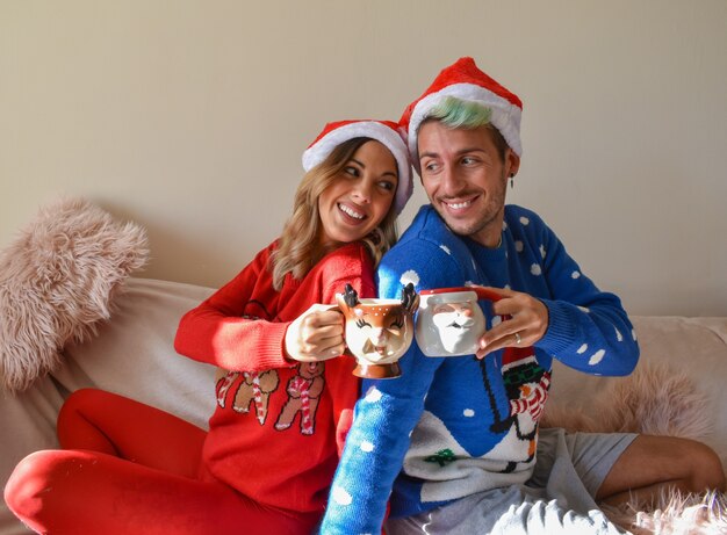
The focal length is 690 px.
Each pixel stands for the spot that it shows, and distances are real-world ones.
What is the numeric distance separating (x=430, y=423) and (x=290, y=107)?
0.98 metres

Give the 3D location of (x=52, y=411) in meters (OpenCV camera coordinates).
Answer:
(-0.67, 0.31, 1.50)

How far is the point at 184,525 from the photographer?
104 cm

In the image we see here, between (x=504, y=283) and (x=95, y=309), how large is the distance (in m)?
0.91

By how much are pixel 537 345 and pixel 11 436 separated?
1062 mm

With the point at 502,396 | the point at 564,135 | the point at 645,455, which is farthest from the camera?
the point at 564,135

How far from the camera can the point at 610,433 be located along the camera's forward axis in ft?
4.68

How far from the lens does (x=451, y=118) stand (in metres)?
1.14

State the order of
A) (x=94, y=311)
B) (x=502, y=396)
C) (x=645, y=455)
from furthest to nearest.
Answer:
(x=94, y=311)
(x=645, y=455)
(x=502, y=396)

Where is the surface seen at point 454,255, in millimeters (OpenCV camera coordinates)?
(140, -18, 1067)

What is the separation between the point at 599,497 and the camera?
130 cm

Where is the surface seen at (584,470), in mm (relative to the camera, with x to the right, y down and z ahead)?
(417, 383, 1306)

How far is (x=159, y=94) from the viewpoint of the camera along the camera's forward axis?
5.73 feet

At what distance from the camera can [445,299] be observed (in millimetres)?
916

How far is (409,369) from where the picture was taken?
3.29 feet

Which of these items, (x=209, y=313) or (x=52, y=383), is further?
(x=52, y=383)

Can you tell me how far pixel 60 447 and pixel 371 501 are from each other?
2.54 feet

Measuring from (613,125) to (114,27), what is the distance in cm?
132

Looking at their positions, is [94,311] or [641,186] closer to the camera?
[94,311]

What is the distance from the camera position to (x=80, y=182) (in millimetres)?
1767

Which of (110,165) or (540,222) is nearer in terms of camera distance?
(540,222)

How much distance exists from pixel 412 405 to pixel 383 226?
0.41 meters

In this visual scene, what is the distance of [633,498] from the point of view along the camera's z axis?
126cm
